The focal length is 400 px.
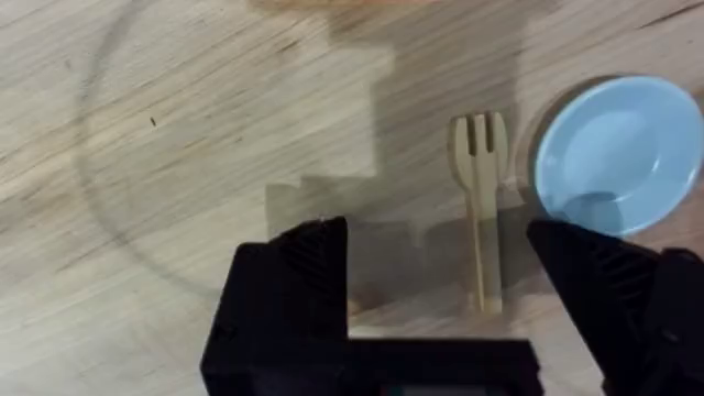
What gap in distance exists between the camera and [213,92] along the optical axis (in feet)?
0.623

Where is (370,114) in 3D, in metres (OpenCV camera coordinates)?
(0.010, -0.042, 0.194)

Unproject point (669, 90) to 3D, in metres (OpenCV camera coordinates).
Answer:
(0.146, -0.051, 0.182)

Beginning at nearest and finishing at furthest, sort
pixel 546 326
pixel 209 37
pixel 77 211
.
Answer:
1. pixel 209 37
2. pixel 77 211
3. pixel 546 326

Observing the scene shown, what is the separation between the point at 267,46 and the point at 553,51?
131 mm

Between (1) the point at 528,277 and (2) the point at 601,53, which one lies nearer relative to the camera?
(2) the point at 601,53

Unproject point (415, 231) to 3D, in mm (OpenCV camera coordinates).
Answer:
(36, 16, 215)

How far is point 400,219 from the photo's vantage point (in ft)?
0.697

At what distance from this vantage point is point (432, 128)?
0.196 metres

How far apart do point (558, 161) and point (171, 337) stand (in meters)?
0.234

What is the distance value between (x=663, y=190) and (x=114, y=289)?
29.5 cm

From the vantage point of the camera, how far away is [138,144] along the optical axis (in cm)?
19.8

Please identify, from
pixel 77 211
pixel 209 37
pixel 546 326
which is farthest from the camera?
pixel 546 326

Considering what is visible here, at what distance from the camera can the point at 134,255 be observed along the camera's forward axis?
218mm

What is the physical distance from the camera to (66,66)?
0.608ft

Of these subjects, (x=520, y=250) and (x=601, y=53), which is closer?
(x=601, y=53)

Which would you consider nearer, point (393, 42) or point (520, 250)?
point (393, 42)

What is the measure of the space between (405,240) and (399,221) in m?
0.011

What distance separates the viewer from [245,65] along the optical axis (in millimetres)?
186

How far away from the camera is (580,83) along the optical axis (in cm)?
18.9

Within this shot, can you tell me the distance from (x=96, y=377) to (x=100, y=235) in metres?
0.098

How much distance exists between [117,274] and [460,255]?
0.190 meters

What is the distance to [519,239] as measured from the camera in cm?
21.7
